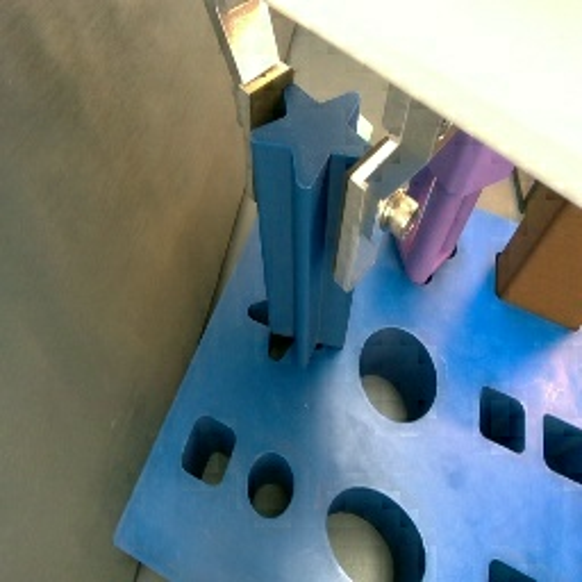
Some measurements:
**Question:** Between point (476, 67) and point (253, 203), how far is it? In mm, please.
**Answer:** 257

**Question:** Between point (348, 21) and point (503, 180), how far is it? In mm, please.
**Answer:** 332

**Question:** Between point (442, 80) and point (319, 269), how far is it? In mm, please.
**Answer:** 86

